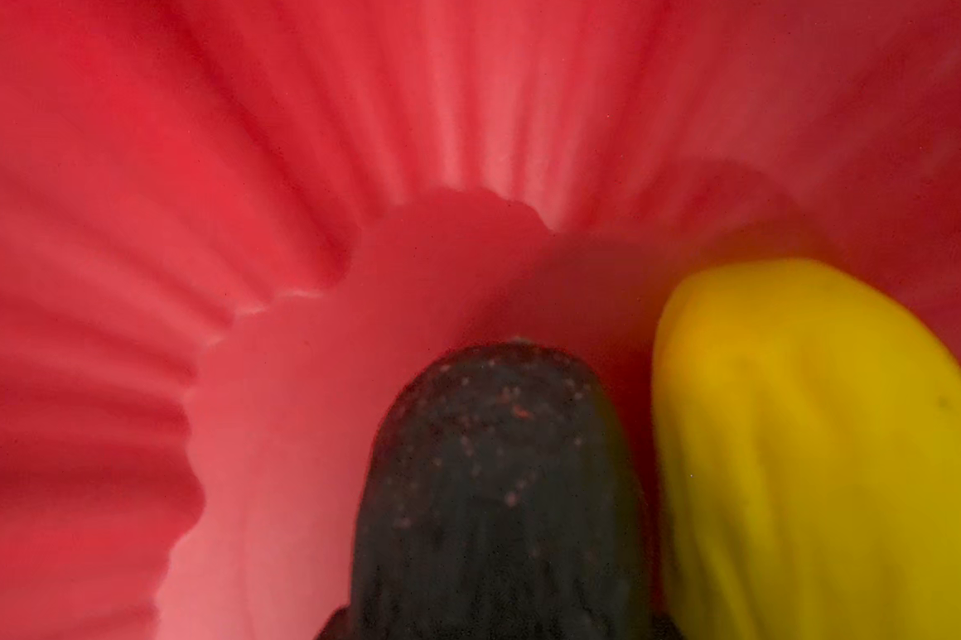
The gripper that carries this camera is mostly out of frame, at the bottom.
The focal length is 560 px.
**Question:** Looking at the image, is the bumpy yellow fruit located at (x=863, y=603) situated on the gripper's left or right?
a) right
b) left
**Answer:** a

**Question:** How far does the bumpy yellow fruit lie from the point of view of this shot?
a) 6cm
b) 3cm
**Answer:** a

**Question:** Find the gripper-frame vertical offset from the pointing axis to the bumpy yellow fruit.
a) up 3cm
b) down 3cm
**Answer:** a

